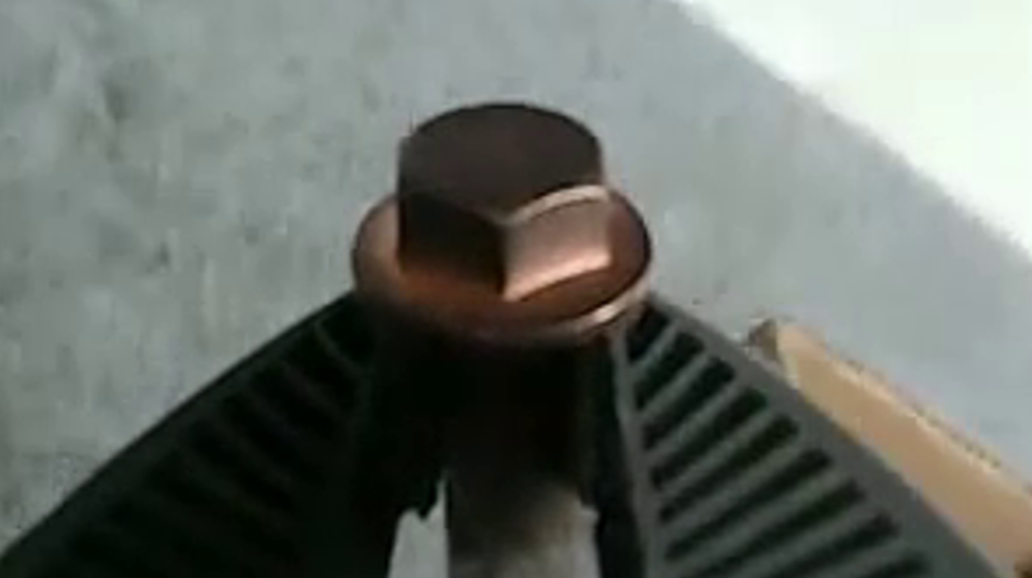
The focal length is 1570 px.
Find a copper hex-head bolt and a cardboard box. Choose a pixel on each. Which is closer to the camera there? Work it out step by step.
Copper hex-head bolt: pixel (505, 239), depth ≈ 11.0 cm
Cardboard box: pixel (988, 499), depth ≈ 44.3 cm
Depths: 11.0 < 44.3
Closer: copper hex-head bolt
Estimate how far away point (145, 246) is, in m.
0.302
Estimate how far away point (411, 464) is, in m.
0.118
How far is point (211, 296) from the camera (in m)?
0.308
